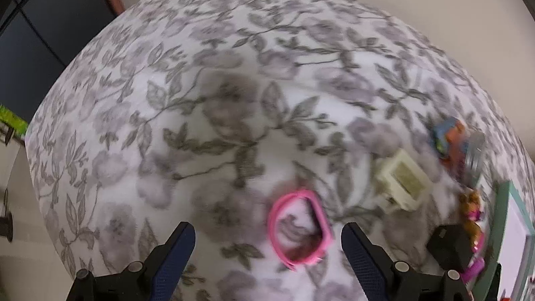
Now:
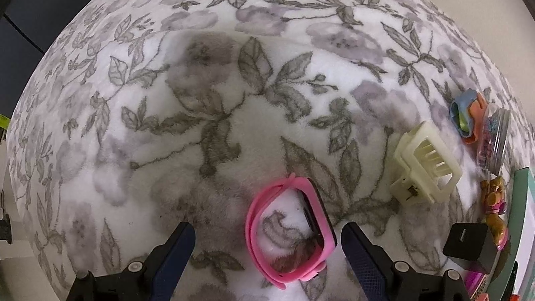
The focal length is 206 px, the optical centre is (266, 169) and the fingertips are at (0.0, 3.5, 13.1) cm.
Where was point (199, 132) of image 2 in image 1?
[232, 154]
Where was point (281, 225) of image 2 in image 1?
[293, 224]
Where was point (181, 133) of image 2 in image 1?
[217, 154]
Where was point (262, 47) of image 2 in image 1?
[280, 90]
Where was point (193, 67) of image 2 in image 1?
[225, 102]
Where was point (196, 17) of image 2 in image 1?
[224, 56]
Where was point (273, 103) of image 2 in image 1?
[288, 136]
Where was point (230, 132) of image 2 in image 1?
[256, 155]
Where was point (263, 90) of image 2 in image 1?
[281, 125]
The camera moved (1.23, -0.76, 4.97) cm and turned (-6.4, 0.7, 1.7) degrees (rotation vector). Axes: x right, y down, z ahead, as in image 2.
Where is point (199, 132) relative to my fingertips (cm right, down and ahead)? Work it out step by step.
In image 1: (232, 154)
Lens distortion: too large to triangulate
Depth ≈ 13.6 cm
Right of the camera ≈ -4.7 cm
Down from the camera ≈ -2.6 cm
From the fingertips = (right, down, depth) - fingertips = (-4.7, -2.6, 13.6) - (0.0, 3.5, 13.1) = (-4.7, -6.1, 0.5) cm
Between the fingers? no
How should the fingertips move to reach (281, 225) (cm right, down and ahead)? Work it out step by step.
In image 1: (293, 224)
Lens distortion: small
Without the rotation = (293, 224) rotated by (6.4, -0.7, -1.7) degrees = (291, 199)
Parallax in y = 199 - 225 = -26 px
Pixels from centre = 199 - 169 = 30 px
Depth = (focal length * move down - pixels from centre * move ahead) / parallax = (206 * (-0.76) - 30 * 4.97) / (-26) = (-156.56 - 149.1) / (-26) = -305.66 / (-26) = 11.8 cm
Right of the camera = (x - centre x) * depth / focal length = (281 - 266) * 11.8 / 206 = 0.9 cm
Down from the camera = (y - centre y) * depth / focal length = (225 - 169) * 11.8 / 206 = 3.2 cm
From the fingertips = (right, down, depth) - fingertips = (0.9, 3.2, 11.8) - (0.0, 3.5, 13.1) = (0.9, -0.3, -1.3) cm
Between the fingers? yes
